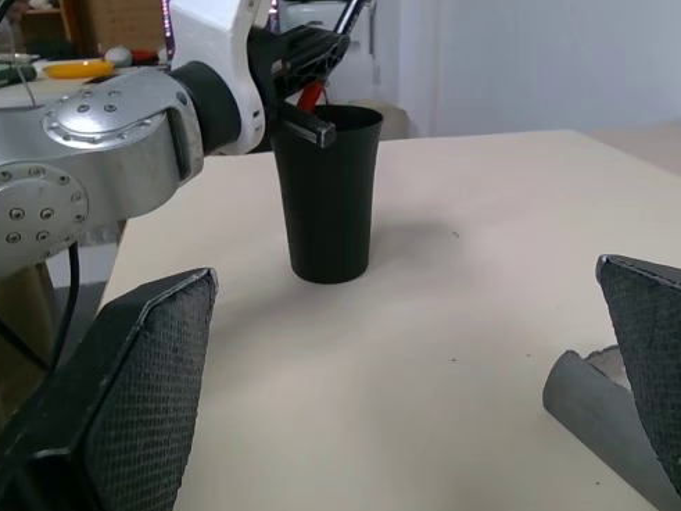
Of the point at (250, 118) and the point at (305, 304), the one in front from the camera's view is the point at (250, 118).
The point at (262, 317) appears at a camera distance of 14.3 inches.
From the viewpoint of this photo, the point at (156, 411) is 2.8 inches away.
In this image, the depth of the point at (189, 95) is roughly 10.1 inches.
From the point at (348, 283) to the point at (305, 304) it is 1.6 inches.
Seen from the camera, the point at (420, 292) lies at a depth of 15.3 inches.
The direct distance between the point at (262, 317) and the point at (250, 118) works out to 5.6 inches.
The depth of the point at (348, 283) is 15.8 inches.
